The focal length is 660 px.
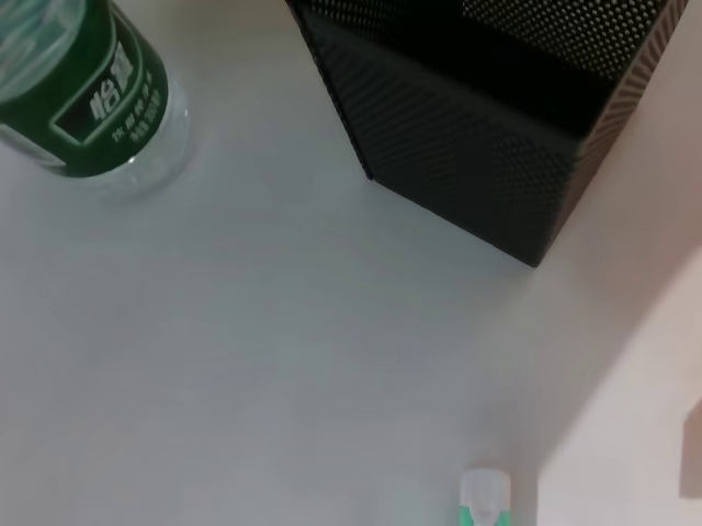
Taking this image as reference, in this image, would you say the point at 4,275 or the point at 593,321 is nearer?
the point at 593,321

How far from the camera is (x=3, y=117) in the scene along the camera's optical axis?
0.625 ft

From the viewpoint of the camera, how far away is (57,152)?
0.21 metres

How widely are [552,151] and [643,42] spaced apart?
0.03 metres

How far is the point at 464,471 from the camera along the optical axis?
0.708ft

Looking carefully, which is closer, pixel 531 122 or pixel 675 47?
pixel 531 122

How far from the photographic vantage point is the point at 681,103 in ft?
0.77

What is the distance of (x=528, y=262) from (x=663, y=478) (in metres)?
0.08

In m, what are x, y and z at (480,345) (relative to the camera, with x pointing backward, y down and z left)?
(-0.226, 0.028, -0.042)

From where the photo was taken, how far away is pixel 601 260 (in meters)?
0.23

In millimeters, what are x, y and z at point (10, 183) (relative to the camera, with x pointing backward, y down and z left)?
(-275, -33, 143)

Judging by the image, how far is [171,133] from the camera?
245 mm

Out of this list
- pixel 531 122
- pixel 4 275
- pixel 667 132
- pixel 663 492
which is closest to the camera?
pixel 531 122

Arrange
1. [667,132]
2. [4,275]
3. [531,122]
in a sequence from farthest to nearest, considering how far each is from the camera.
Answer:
[4,275]
[667,132]
[531,122]

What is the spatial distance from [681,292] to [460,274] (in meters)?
0.07

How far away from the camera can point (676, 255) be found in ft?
0.73

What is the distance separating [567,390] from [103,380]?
0.16 metres

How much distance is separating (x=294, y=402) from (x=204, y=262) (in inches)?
2.51

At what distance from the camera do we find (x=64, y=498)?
23.7 cm

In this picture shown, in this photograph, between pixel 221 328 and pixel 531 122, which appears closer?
pixel 531 122

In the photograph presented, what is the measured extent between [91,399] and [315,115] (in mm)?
135

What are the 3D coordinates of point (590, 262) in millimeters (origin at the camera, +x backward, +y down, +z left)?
(-226, -1, -79)

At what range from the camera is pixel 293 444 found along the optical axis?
0.23m
